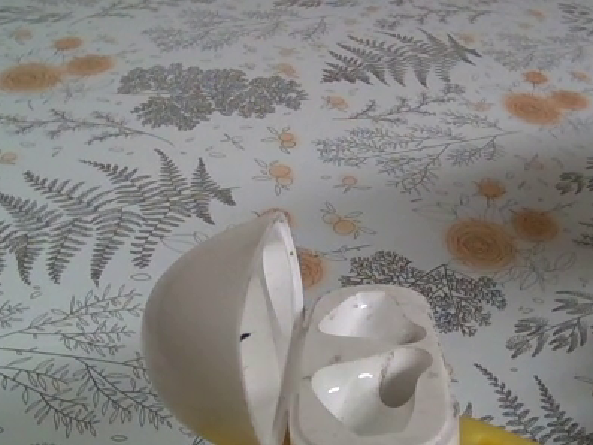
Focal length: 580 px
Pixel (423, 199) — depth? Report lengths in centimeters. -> about 34.9 cm
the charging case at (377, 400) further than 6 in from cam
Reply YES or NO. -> NO
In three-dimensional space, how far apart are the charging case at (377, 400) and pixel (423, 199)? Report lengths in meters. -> about 0.285 m
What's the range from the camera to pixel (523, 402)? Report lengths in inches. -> about 9.7 in
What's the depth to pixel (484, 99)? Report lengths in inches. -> about 17.5 in
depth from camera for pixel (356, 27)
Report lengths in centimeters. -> about 52.7 cm
